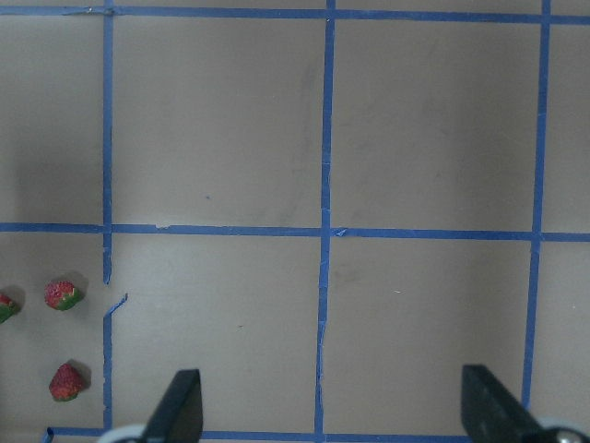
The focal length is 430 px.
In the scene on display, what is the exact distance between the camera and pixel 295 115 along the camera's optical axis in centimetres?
47.3

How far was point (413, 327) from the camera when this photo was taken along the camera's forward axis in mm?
486

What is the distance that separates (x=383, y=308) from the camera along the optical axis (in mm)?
485

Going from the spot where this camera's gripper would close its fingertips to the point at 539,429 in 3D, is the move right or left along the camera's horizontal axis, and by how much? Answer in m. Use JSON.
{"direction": "right", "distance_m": 0.051}

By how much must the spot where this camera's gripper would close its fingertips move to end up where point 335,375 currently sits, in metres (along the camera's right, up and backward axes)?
(0.032, -0.116, -0.328)

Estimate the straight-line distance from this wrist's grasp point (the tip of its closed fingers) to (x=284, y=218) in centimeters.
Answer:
32.6

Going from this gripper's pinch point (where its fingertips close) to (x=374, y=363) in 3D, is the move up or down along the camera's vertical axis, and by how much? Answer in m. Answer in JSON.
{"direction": "down", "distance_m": 0.102}

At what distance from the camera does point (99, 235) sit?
1.573 ft

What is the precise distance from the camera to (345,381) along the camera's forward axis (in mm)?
489

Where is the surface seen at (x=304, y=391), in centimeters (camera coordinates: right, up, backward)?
(1.0, -19.3, -49.0)

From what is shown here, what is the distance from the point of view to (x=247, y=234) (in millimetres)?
480

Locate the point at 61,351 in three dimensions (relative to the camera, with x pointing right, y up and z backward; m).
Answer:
(-0.268, -0.146, -0.486)

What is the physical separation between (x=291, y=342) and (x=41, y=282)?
291mm

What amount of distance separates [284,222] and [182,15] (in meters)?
0.253

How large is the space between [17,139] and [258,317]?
0.334 meters

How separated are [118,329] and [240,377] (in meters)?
0.148

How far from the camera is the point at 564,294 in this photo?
0.483m

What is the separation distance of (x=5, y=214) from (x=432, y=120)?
0.489m

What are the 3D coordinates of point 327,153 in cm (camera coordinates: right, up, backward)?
(3.5, 7.7, -47.5)

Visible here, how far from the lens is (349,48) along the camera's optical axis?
469 millimetres

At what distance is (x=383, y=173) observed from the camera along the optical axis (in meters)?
0.476

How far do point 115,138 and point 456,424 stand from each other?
50.4 cm
